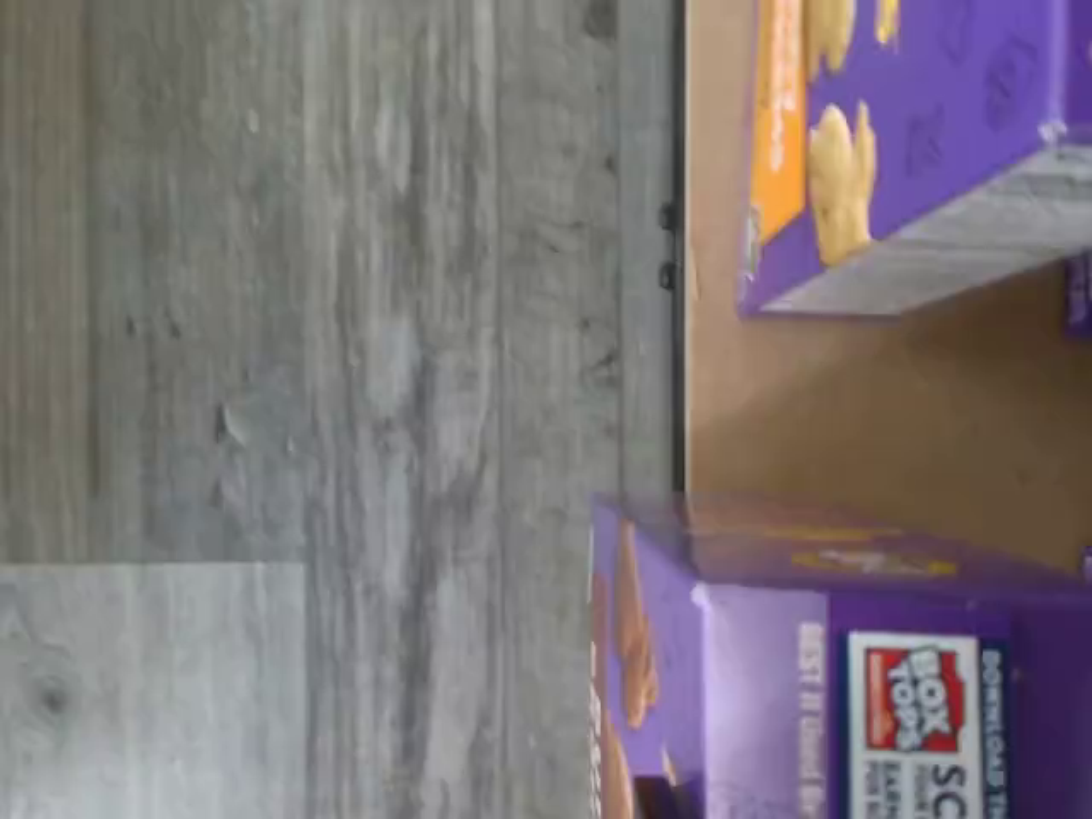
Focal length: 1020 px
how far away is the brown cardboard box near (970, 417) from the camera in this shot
335mm
